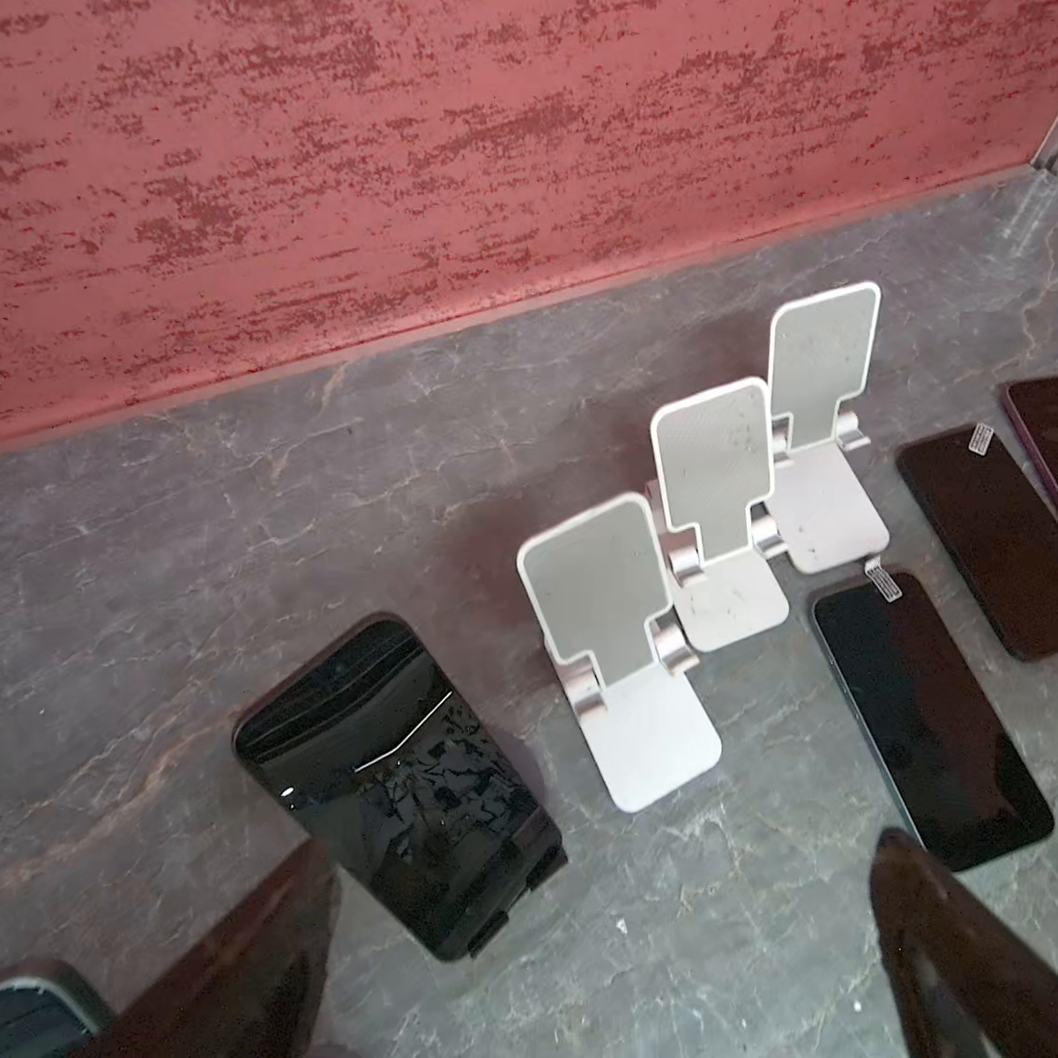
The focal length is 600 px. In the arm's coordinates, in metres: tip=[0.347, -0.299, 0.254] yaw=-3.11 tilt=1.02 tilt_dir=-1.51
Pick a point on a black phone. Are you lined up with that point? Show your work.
Black phone: pixel (396, 786)
Spot straight below the gripper: (621, 904)
Error right in the image ≈ -0.088 m
Error up in the image ≈ 0.038 m
Image right, in the arm's axes = (cos(yaw), sin(yaw)) = (cos(-3.11), sin(-3.11)) = (-1.000, -0.032)
Image up, in the arm's axes = (-sin(yaw), cos(yaw)) = (0.032, -1.000)
Move = error right × image right + error up × image up = -0.088 × (-1.000, -0.032) + 0.038 × (0.032, -1.000) = (0.089, -0.035) m
New position = tip + move = (0.347, -0.299) + (0.089, -0.035) = (0.436, -0.334) m
Length of the move = √(0.089² + (-0.035)²) = 0.096 m
Lined up (within 0.02 m)? 0.096 ≥ 0.02, so no
